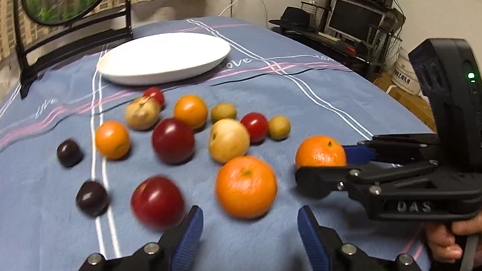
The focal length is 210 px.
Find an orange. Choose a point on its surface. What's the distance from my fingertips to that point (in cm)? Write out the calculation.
Where the fingertips would meet: pixel (249, 209), depth ≈ 13.1 cm
Orange: pixel (246, 186), depth ≈ 13.3 cm
Forward = object depth - fingertip depth = 13.3 - 13.1 = 0.2 cm
Right of the fingertips ≈ -0.2 cm
Down from the fingertips ≈ -1.5 cm
Total distance = √(forward² + right² + down²) = √(0.2² + (-0.2)² + (-1.5)²) = 1.5 cm
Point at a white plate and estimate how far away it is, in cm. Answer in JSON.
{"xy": [159, 58], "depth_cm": 35.0}
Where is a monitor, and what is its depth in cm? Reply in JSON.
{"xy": [352, 19], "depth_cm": 111.3}
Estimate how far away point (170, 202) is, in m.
0.12
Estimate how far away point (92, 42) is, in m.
0.36
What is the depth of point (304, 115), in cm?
26.1
